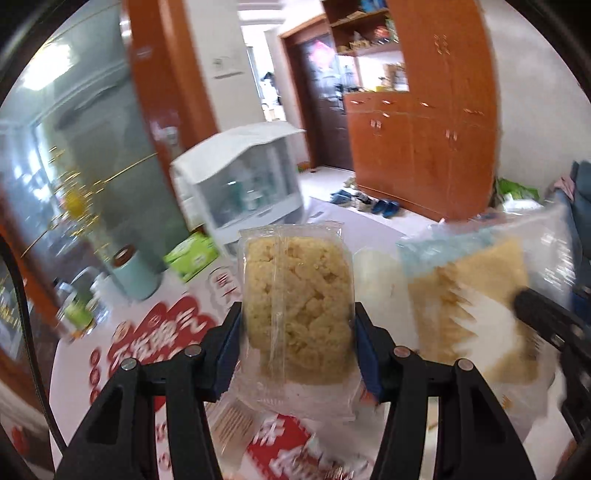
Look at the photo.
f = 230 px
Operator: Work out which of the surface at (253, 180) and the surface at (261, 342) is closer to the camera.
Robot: The nearer one is the surface at (261, 342).
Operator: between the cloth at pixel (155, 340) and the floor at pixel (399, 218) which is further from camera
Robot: I'd go with the floor.
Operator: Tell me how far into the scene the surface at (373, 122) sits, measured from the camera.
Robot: Around 65.3 inches.
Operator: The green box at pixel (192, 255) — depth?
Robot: Maybe 21.5 inches.
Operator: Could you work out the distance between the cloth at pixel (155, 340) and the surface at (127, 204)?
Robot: Somewhere around 15.4 inches.
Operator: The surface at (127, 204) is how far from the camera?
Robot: Roughly 20.4 inches from the viewpoint.
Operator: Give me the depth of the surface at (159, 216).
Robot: The depth is 23.3 inches.
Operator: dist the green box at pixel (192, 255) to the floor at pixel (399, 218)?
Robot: I get 69.0 inches.
